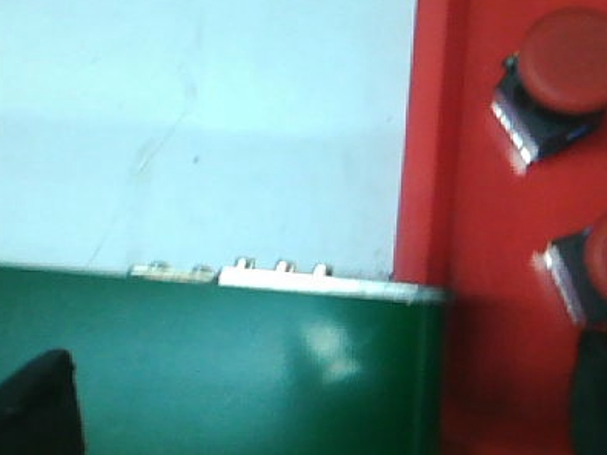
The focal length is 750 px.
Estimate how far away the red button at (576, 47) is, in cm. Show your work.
Actual span: about 3.6 cm
Edges: (576, 8), (576, 112)
Span in pixels = 112 - 8 = 104 px
Distance from the camera = focal length * actual span / span in pixels = 750 * 3.6 / 104 = 26.0 cm
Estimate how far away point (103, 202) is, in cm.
34.1
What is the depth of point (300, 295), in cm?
25.6
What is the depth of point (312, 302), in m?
0.256
